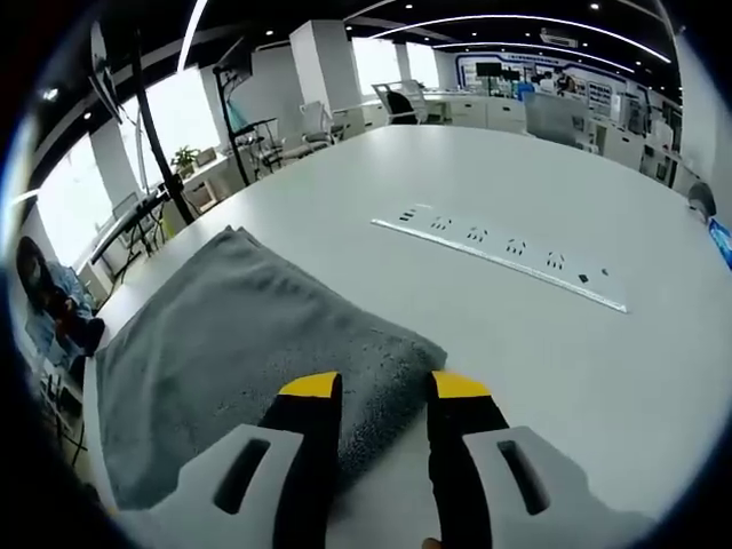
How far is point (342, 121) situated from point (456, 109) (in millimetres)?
1927

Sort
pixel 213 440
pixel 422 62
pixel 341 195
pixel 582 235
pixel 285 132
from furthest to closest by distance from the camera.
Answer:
pixel 422 62, pixel 285 132, pixel 341 195, pixel 582 235, pixel 213 440

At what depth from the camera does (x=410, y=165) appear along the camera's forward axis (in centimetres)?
41.8

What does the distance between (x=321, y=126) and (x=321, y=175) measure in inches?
106.07

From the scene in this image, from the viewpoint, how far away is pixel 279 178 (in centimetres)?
52.1

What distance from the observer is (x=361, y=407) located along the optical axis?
117 mm

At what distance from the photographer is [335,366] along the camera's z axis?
0.147m

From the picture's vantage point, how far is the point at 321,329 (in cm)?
17.4

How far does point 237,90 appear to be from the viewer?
9.282 ft

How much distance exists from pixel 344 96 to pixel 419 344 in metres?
4.475

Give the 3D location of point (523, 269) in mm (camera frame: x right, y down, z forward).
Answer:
(127, 2, 184)

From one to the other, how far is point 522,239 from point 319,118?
3121 millimetres

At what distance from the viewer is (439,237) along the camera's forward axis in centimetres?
23.8

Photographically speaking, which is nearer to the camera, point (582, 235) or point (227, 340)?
point (227, 340)

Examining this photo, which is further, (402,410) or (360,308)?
(360,308)

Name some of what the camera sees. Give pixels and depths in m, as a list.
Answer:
- white power strip [503, 251]: 0.206 m

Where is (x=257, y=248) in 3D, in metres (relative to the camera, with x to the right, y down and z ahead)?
(-0.152, -0.023, 0.278)

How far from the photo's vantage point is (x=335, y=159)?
0.545 metres
